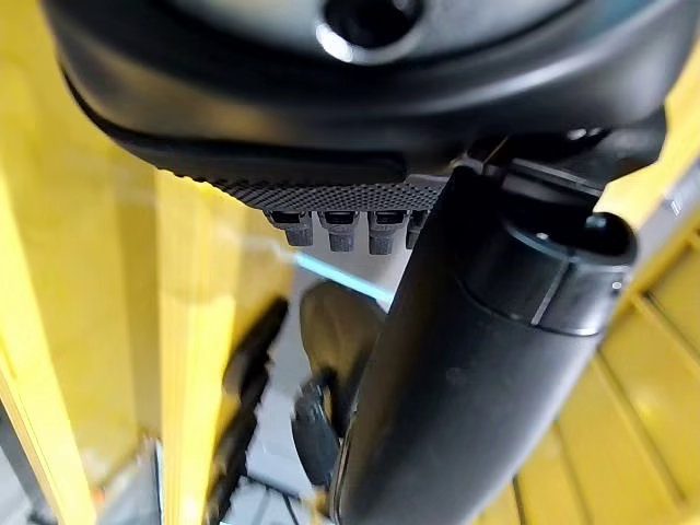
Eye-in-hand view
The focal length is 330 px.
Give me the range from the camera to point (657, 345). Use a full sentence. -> The distance from the camera to point (657, 345) is 62.2 cm.
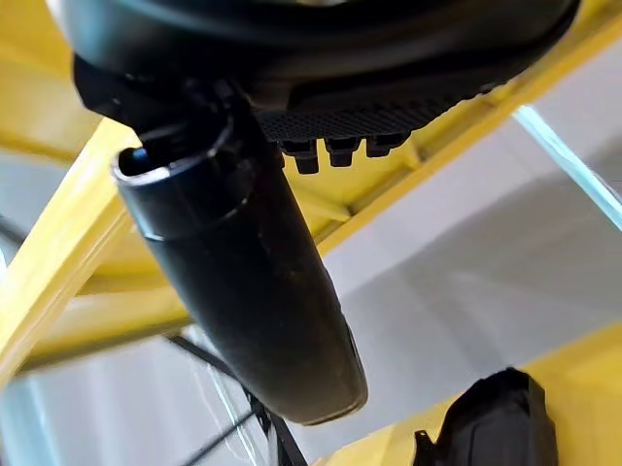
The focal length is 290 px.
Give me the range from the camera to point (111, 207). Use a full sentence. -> The distance from the camera to point (111, 207) is 18.3 cm.
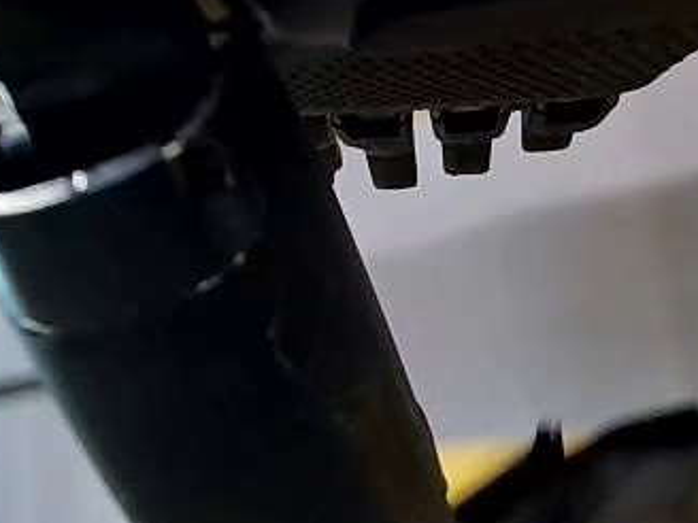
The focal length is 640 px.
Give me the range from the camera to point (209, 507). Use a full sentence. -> The distance from the camera to point (209, 507) is 6.4 cm.
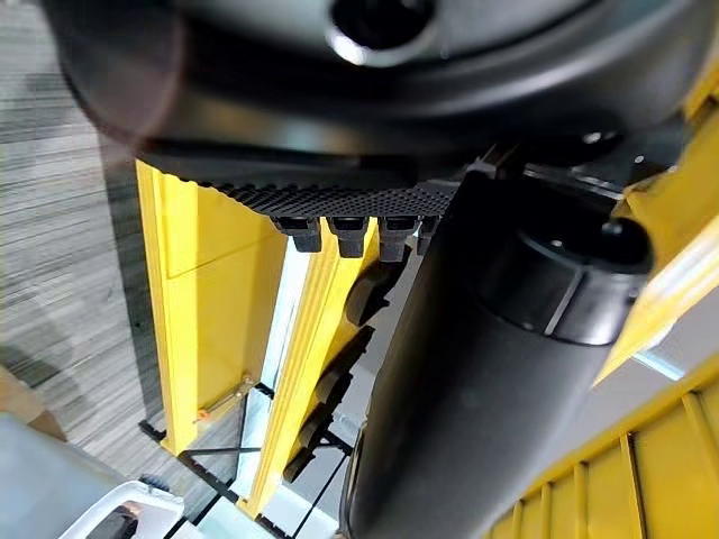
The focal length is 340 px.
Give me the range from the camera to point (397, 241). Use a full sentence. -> The distance from the camera to point (397, 241) is 15.1 cm.
